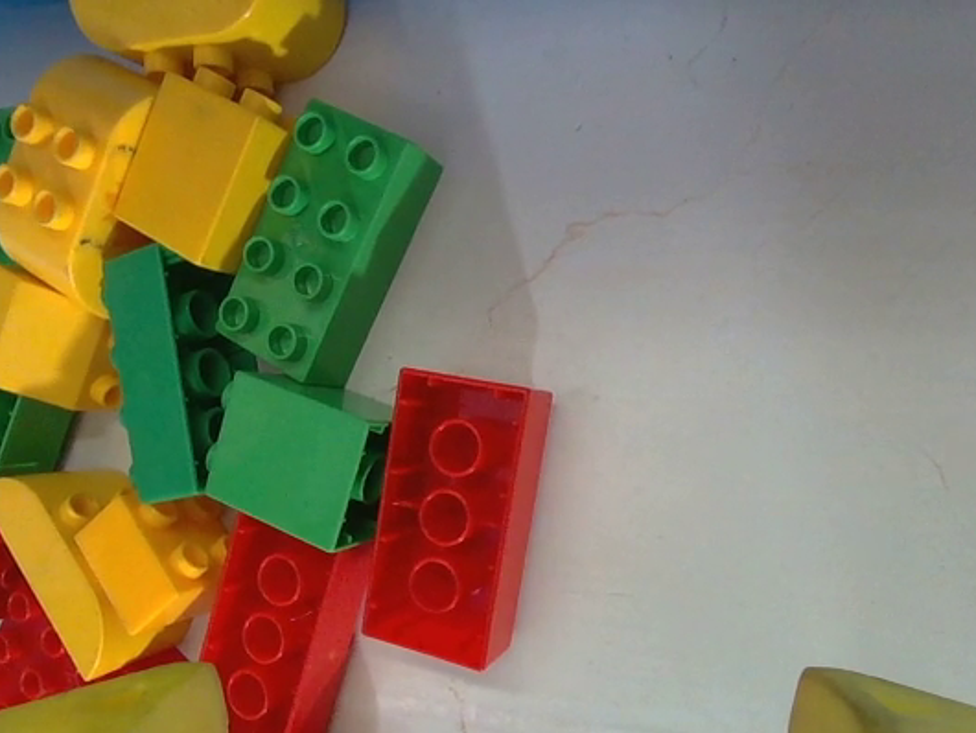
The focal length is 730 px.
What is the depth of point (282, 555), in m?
0.18
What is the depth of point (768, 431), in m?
0.16
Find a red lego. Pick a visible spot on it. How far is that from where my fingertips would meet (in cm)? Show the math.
Where the fingertips would meet: pixel (509, 700), depth ≈ 9.4 cm
Red lego: pixel (453, 516), depth ≈ 16.5 cm
Forward = object depth − fingertip depth = 16.5 − 9.4 = 7.1 cm
Right of the fingertips ≈ -1.2 cm
Down from the fingertips ≈ -1.7 cm
Straight-line distance = √(forward² + right² + down²) = √(7.1² + (-1.2)² + (-1.7)²) = 7.4 cm
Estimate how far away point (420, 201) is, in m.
0.18
